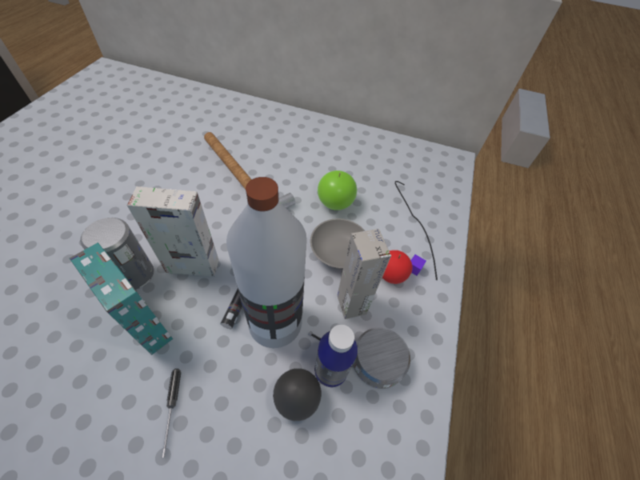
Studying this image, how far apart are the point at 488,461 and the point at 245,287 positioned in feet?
3.536

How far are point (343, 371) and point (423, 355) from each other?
0.169 metres

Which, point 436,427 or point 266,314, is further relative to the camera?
point 436,427

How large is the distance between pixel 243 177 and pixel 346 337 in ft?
1.455

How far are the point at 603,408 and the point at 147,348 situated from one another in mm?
1435

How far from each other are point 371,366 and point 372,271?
0.481 ft

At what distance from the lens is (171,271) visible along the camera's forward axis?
60.0 cm

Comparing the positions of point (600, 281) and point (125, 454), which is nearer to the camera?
point (125, 454)

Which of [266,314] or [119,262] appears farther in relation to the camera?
[119,262]

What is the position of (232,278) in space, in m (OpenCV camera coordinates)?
(-0.156, 0.068, 0.609)

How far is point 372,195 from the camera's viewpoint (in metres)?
0.751

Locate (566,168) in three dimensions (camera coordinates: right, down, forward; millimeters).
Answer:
(1367, -397, 1895)

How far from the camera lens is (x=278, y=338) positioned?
50.7cm

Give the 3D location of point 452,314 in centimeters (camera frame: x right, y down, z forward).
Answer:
(23.0, 12.9, 59.5)

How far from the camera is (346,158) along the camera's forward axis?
81.8cm

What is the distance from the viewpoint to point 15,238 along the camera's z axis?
2.057 feet

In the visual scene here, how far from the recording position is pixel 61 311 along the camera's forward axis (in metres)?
0.552

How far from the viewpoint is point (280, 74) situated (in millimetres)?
888

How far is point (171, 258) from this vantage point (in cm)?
56.4

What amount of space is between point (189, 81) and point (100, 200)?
468 mm

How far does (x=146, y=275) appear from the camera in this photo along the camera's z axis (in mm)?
575

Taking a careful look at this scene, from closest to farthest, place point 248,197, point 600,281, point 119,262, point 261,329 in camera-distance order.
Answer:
1. point 248,197
2. point 261,329
3. point 119,262
4. point 600,281

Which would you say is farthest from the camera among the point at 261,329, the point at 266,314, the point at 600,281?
the point at 600,281
